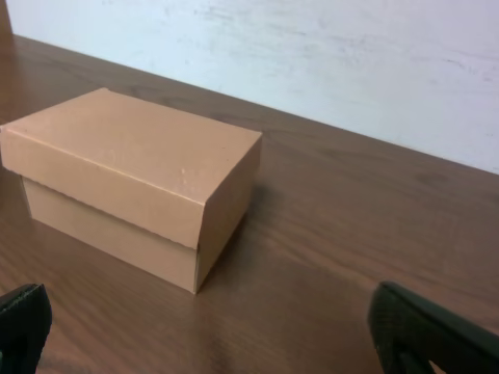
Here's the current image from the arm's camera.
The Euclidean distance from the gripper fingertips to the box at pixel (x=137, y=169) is 17.1 cm.
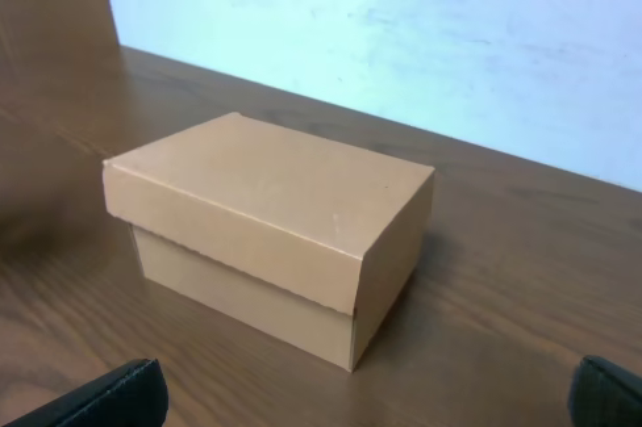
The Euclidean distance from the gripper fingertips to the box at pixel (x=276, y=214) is 17.2 cm.
